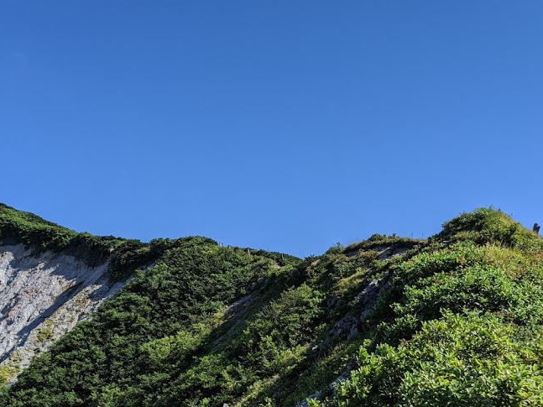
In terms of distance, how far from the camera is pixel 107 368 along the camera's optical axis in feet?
92.2

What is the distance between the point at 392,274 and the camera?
16073 millimetres

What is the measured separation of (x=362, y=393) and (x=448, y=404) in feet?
4.32

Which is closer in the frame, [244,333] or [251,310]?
[244,333]

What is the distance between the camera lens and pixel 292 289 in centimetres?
2527

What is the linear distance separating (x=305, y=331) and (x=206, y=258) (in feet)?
58.8

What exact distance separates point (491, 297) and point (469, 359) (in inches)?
140

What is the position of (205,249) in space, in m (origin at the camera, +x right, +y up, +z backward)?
(-4.59, -3.29, -37.28)

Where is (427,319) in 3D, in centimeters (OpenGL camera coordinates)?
(277, -207, -937)

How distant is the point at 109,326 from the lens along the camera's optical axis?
31.7 meters

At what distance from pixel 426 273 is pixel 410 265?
799 millimetres

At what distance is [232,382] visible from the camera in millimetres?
17352

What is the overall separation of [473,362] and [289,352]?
41.3 feet

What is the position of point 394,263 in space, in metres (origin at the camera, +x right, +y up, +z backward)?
(4.49, -2.21, -19.40)

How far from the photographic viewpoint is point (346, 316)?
17.6 metres

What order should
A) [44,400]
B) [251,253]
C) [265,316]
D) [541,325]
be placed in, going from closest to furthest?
[541,325] → [265,316] → [44,400] → [251,253]

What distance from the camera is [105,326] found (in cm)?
3170

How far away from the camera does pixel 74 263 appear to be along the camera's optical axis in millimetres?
40182

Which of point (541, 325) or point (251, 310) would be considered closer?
point (541, 325)

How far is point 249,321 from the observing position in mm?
23304

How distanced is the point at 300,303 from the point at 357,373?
595 inches

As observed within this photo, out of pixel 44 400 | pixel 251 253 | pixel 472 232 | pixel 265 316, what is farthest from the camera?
pixel 251 253
